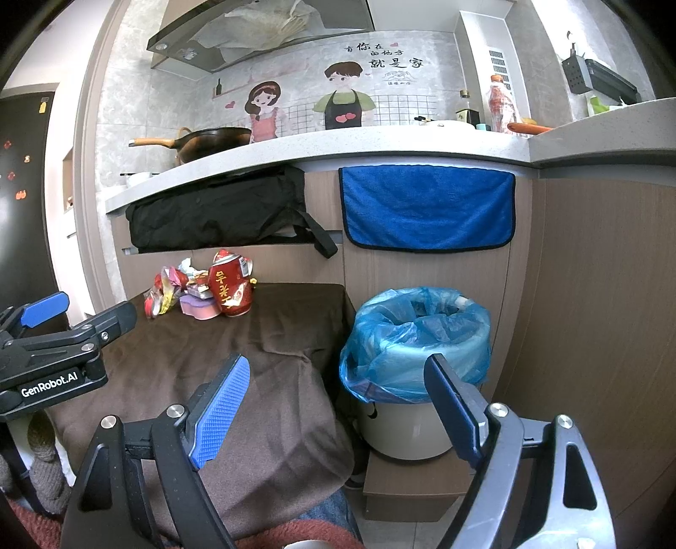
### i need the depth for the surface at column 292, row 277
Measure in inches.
~23.9 in.

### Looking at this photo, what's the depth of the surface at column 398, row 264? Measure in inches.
~21.0 in.

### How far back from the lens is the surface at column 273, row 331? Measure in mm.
~398 mm.

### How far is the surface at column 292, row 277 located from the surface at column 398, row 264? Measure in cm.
~24.7 cm.

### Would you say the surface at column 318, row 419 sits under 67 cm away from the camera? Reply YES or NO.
YES.

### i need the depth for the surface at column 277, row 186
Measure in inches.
~21.0 in.

